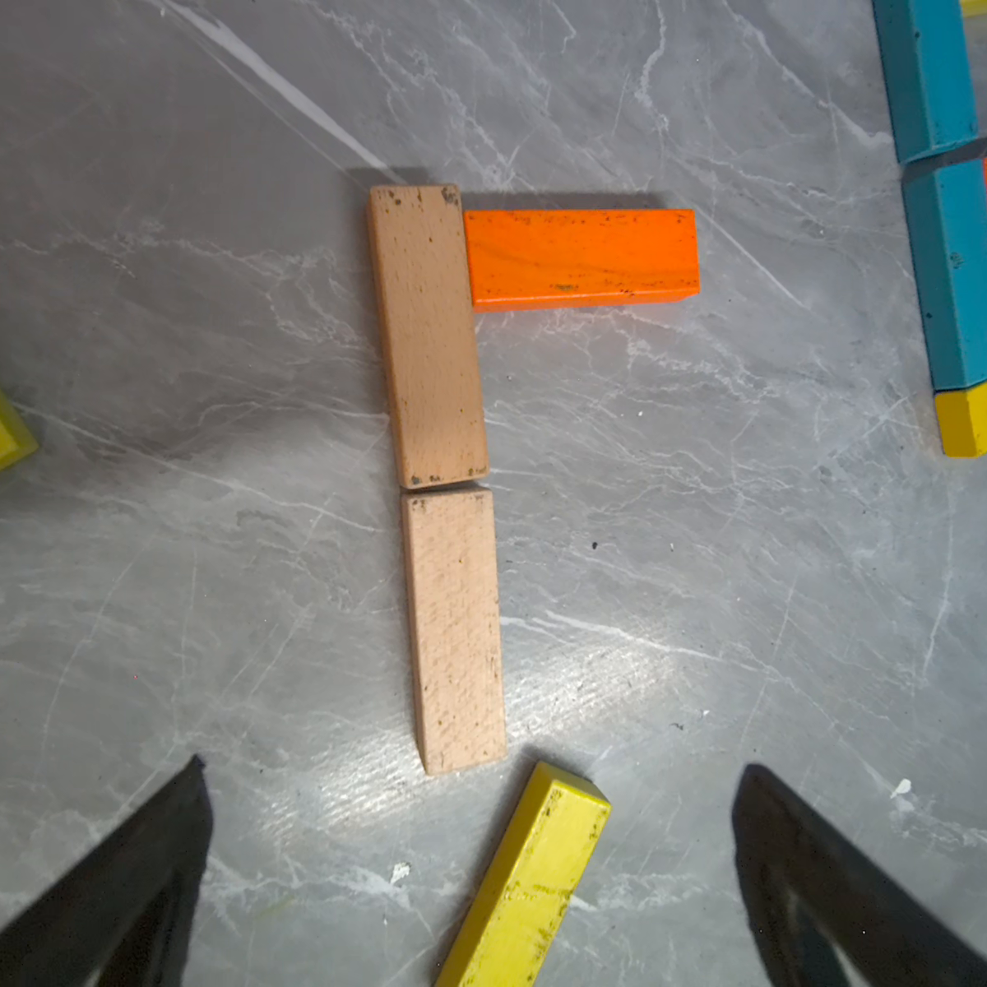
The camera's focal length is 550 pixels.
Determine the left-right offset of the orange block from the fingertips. Close to 1.4in right.
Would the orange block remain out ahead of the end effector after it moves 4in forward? Yes.
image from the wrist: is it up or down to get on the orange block It's up.
